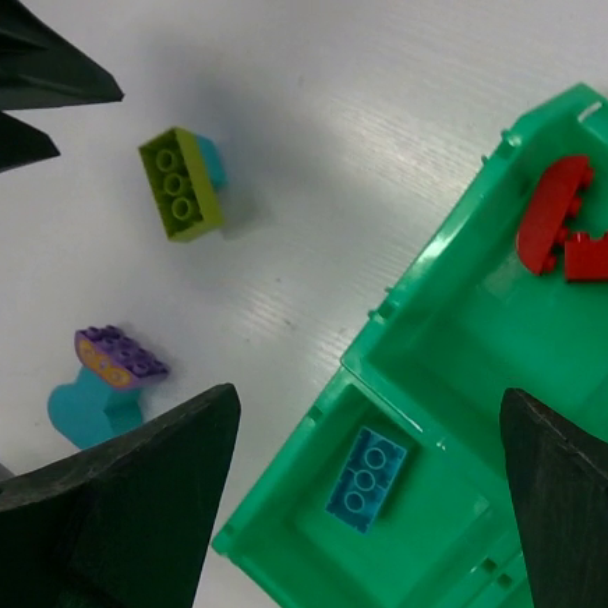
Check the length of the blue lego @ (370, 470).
Maybe 6.0 centimeters.
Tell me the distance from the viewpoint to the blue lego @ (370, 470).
It's about 33.8 centimeters away.
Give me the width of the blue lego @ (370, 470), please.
Somewhere near 3.2 centimeters.
